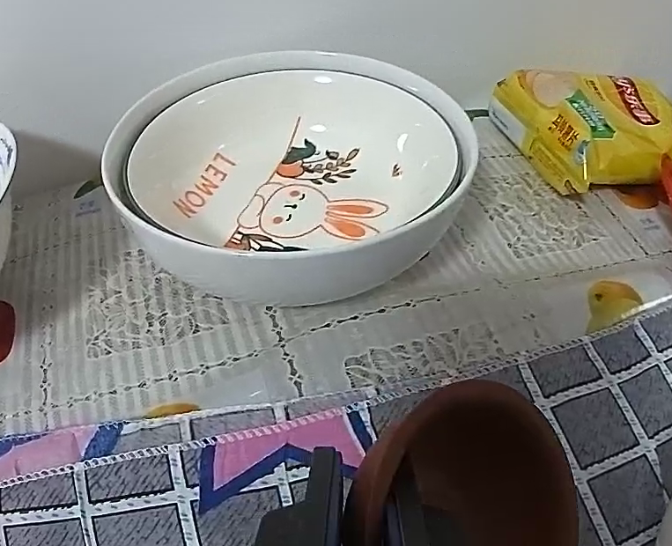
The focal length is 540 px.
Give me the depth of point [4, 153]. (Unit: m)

0.253 meters.

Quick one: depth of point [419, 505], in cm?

9.1 centimeters.

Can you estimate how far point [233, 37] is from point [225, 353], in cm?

21.1 centimeters.

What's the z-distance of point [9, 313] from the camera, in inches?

10.8 inches.

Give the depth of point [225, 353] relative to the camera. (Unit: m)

0.260 meters.

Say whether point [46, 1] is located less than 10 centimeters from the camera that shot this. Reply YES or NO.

NO.

